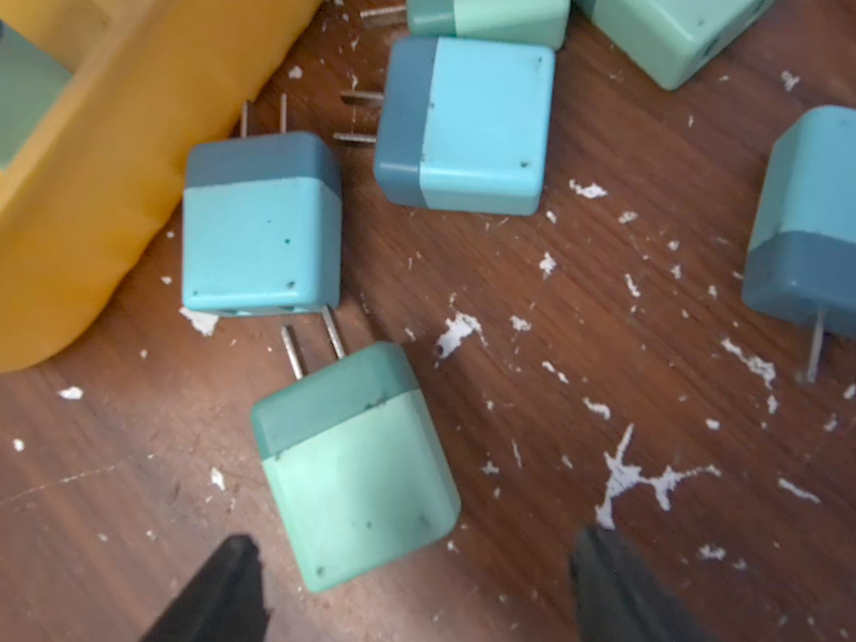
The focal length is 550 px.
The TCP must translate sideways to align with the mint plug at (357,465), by 11 mm left.
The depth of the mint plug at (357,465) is 138 mm.
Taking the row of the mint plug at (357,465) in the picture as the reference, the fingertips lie below it.
